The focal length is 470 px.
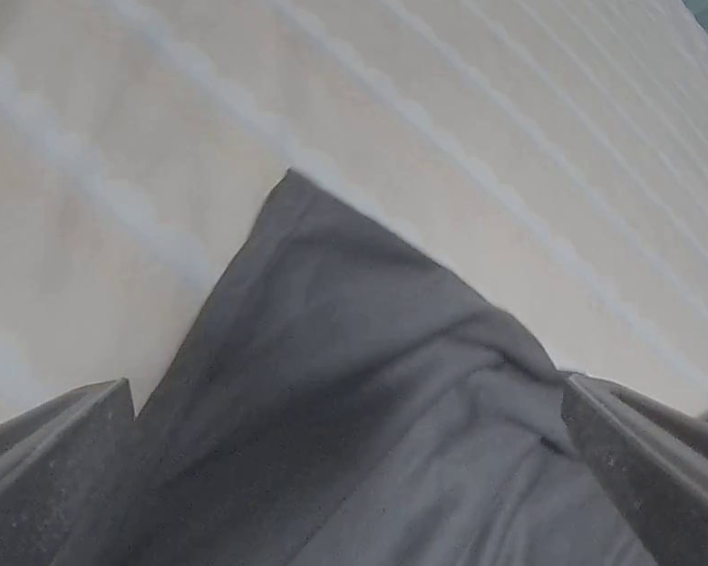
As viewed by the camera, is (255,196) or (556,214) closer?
(255,196)

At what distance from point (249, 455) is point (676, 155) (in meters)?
0.564

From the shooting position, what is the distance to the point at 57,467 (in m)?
0.073

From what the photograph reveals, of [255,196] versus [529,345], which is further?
[529,345]

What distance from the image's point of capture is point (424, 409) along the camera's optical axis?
0.727 feet

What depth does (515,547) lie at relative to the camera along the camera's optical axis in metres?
0.236

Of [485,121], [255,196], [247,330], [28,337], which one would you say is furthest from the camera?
[485,121]

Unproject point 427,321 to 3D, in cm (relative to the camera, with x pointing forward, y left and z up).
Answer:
(22.8, -3.5, -1.9)

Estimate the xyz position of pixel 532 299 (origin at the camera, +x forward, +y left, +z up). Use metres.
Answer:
(0.288, -0.110, -0.013)

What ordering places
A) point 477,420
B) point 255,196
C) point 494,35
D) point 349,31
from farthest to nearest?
point 494,35
point 349,31
point 477,420
point 255,196

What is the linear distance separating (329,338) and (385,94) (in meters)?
0.151

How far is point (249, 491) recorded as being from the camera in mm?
176

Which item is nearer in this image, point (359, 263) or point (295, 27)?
point (359, 263)

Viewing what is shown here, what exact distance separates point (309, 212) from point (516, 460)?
6.55 inches

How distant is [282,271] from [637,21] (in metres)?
0.706

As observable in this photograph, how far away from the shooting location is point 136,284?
0.176 metres

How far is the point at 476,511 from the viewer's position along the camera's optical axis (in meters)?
0.223

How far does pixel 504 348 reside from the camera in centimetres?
24.7

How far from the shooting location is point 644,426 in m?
0.075

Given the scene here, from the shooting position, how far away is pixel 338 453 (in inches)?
7.70

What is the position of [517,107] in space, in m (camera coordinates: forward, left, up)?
(0.332, -0.127, 0.130)

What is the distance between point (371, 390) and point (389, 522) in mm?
58

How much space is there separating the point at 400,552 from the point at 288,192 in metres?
0.166
